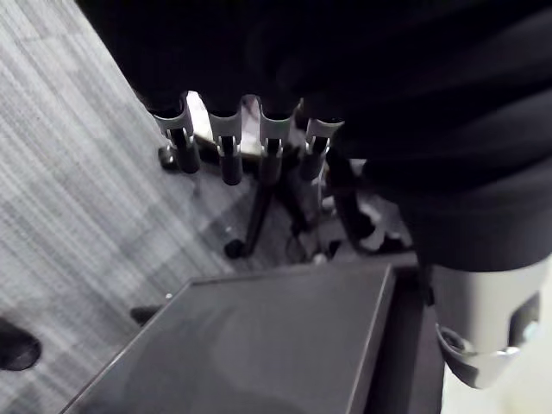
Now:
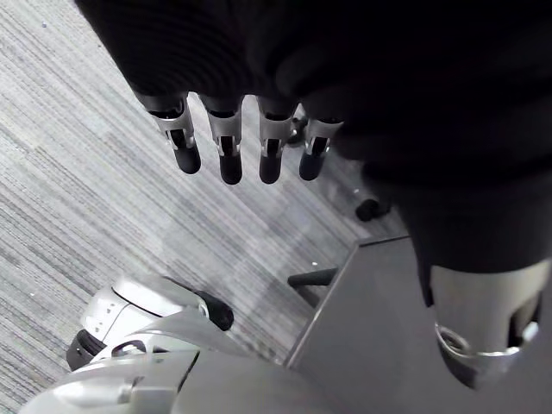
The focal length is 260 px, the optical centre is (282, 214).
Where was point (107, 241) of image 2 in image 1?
out of view
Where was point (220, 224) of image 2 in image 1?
[50, 238]
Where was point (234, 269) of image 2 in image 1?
[57, 294]
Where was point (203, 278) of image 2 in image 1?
[5, 300]
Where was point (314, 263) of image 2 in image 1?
[168, 295]
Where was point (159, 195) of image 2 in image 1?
out of view
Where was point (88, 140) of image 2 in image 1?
out of view
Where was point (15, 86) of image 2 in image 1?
out of view
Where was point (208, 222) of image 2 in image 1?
[32, 234]
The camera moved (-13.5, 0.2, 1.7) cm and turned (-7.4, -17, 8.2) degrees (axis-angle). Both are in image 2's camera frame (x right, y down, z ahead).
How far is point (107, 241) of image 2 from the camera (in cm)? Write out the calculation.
Same point in image 1: out of view, so can't triangulate
Estimated depth ≈ 52.3 cm
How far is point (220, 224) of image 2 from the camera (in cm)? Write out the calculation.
Same point in image 1: (50, 238)
Lens distortion: small
Corrected for the turn = (50, 238) rotated by (7.4, 17, -8.2) degrees = (166, 225)
Disparity in x = 166 − 220 = -54 px
Pixels from centre = 166 − 282 = -116 px
Depth = (focal length × move right − pixels from centre × move ahead) / disparity = (260 × (-13.5) − (-116) × 1.7) / (-54) = (-3510 − (-197.2)) / (-54) = -3312.8 / (-54) = 61.3 cm
